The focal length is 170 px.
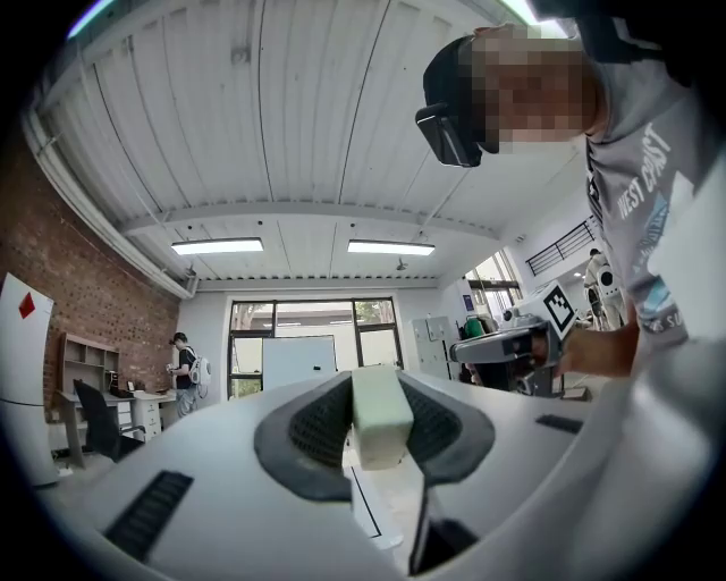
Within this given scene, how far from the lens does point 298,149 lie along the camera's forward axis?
3.394 ft

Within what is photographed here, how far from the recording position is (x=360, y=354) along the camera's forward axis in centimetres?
314.5

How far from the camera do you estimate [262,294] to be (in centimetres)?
305.7

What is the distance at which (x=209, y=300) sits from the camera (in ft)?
8.838

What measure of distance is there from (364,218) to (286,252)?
119.2 cm

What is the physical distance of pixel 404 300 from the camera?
339.9cm

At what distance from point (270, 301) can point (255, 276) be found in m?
0.592

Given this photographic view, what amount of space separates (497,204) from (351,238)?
182.6cm

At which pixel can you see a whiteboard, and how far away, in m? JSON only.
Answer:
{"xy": [300, 362], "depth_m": 2.662}

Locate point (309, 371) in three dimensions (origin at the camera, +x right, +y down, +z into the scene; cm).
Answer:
(-93.7, 140.5, 264.9)

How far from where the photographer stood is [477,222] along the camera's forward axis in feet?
6.185

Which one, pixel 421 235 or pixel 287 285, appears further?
pixel 287 285

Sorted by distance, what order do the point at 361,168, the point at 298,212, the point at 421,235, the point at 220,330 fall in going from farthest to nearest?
the point at 220,330
the point at 421,235
the point at 298,212
the point at 361,168

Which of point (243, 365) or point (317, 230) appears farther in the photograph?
point (243, 365)

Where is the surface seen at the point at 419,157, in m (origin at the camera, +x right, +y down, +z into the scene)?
(0.446, -1.078, 1.164)

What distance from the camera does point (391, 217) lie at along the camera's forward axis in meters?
1.769

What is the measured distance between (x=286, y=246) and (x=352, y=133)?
1574 mm

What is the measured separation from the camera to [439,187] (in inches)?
56.70
